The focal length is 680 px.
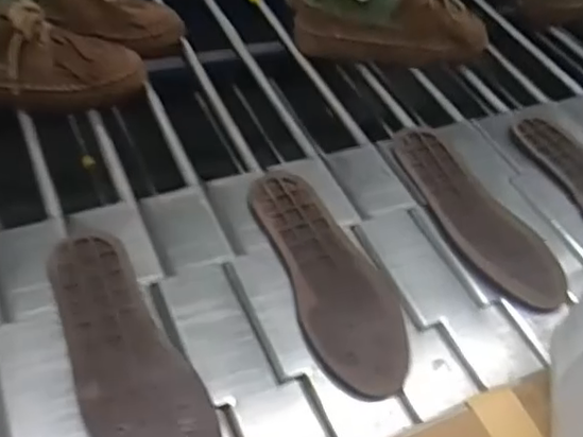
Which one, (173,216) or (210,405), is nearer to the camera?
(210,405)

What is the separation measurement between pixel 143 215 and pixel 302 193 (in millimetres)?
145

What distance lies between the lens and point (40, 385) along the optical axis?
1.624ft

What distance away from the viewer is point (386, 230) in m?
0.635

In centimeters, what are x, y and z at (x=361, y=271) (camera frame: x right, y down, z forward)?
(6.0, 4.5, 57.8)

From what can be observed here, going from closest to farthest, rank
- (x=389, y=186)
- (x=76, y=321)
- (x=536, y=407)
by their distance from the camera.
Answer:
1. (x=536, y=407)
2. (x=76, y=321)
3. (x=389, y=186)

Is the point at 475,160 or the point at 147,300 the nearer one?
the point at 147,300

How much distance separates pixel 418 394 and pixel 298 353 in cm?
9.8

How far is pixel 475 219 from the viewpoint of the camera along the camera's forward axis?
64.6 cm

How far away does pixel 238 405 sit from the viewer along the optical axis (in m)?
0.498

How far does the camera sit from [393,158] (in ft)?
2.275

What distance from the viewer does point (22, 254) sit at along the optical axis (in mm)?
573

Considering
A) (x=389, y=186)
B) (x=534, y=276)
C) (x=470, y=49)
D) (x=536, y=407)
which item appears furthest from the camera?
(x=470, y=49)

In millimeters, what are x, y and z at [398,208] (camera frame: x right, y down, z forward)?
(104, -10, 655)

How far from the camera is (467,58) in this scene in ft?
2.755

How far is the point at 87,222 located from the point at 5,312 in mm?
109

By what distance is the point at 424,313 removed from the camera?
57.5cm

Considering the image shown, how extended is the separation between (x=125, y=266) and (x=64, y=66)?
0.780 feet

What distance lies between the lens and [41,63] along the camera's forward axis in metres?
0.673

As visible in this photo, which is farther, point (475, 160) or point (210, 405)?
point (475, 160)

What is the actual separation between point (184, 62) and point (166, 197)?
9.02 inches

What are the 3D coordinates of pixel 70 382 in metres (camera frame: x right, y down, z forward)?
(-0.158, 0.117, 0.498)

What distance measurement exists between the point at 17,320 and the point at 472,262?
383 mm
